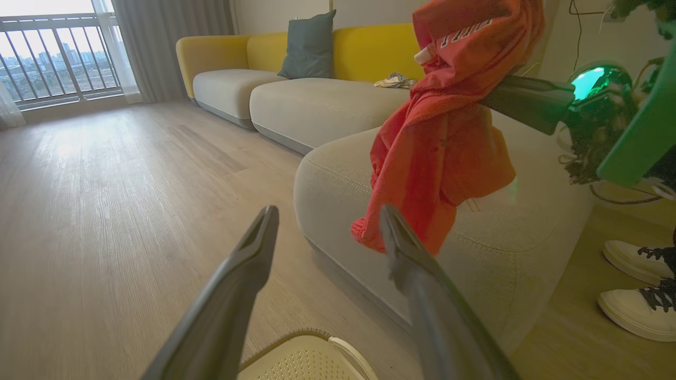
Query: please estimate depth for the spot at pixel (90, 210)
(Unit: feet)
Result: about 3.4 feet
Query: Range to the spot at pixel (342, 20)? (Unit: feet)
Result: about 6.5 feet
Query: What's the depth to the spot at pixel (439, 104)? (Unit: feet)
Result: about 0.6 feet
